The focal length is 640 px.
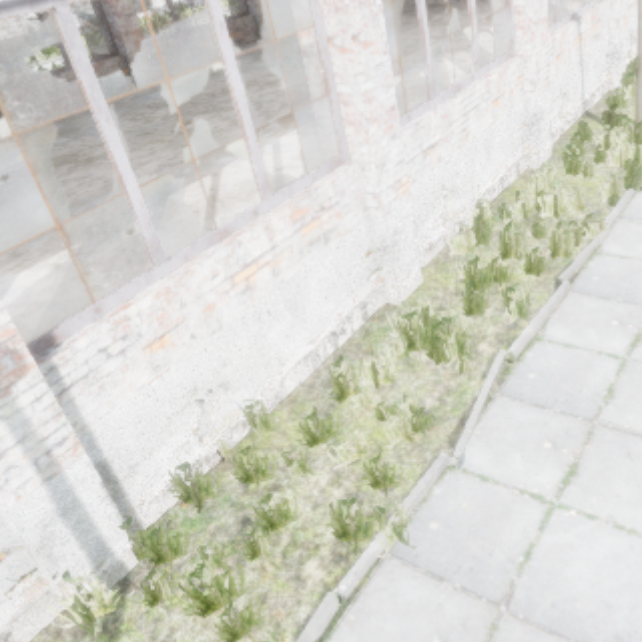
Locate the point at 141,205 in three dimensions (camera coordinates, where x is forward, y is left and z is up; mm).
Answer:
(5281, 1358, 924)

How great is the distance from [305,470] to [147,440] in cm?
137

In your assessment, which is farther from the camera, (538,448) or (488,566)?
(538,448)

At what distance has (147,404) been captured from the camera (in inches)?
221

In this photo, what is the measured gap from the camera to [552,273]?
776 centimetres

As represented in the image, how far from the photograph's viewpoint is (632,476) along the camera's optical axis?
5.07 meters

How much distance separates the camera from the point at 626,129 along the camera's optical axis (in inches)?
415

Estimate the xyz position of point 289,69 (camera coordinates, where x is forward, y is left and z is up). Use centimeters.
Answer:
(1486, 62, 587)

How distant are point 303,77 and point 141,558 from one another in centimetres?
1106

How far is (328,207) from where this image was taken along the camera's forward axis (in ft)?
22.3

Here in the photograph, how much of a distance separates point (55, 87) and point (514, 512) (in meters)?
14.0

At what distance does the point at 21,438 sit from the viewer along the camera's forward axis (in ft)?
15.3

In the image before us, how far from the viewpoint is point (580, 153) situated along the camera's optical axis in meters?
10.5

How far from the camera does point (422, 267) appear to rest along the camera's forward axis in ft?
28.1

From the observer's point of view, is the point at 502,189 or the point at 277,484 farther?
the point at 502,189

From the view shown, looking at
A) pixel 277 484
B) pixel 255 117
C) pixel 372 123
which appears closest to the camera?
pixel 277 484

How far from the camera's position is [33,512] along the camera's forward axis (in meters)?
4.85

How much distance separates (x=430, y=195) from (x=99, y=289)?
4.14 metres

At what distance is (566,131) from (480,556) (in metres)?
9.43

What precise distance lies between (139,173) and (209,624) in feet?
23.7

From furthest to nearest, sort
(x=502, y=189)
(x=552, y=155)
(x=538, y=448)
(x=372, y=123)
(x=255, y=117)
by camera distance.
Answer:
1. (x=255, y=117)
2. (x=552, y=155)
3. (x=502, y=189)
4. (x=372, y=123)
5. (x=538, y=448)

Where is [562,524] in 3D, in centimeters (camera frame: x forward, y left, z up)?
(489, -192, -159)

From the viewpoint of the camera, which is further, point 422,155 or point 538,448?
point 422,155
